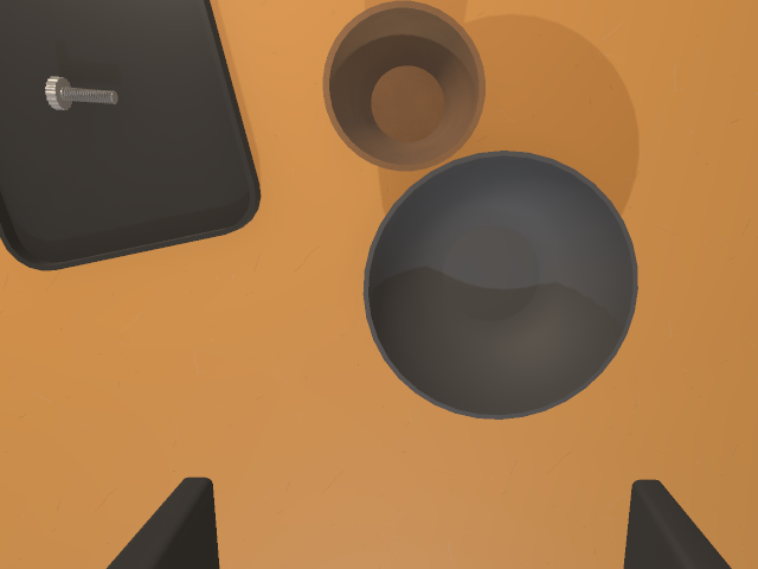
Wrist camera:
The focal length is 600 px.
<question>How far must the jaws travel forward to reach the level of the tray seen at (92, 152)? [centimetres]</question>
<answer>Roughly 30.1 centimetres</answer>
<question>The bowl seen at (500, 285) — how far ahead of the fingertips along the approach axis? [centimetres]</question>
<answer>Roughly 30.4 centimetres</answer>
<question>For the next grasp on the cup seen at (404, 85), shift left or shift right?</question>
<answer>Left</answer>
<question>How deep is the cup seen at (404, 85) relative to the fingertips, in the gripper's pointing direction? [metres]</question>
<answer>Roughly 0.304 metres</answer>
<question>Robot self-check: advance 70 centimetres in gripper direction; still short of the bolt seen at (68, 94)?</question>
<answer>No</answer>
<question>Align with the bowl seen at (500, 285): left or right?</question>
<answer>Right</answer>
